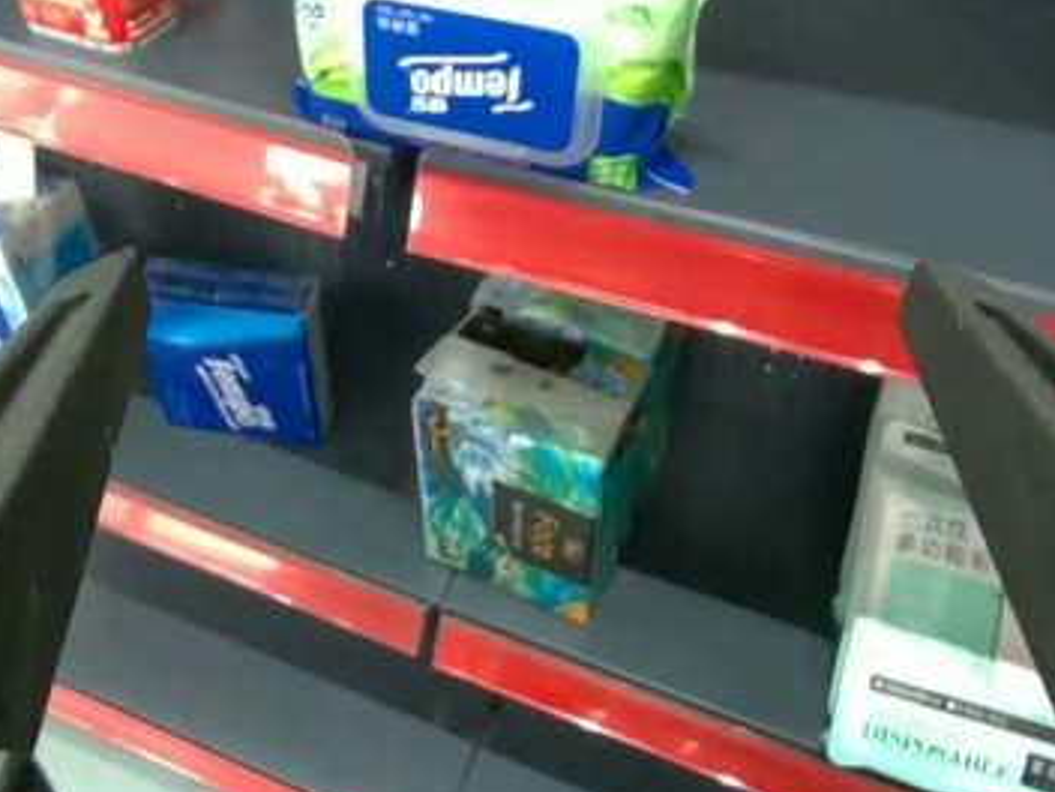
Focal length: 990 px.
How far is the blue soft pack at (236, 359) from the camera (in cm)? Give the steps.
Actual size ≈ 13.2 cm
Opposite edges: (236, 268), (236, 433)
Size in pixels = 433 - 268 = 165 px
Depth = focal length · actual size / size in pixels = 990 · 13.2 / 165 = 79.2 cm
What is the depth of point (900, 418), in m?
0.700
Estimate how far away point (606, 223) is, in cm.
42.4
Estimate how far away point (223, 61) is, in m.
0.493
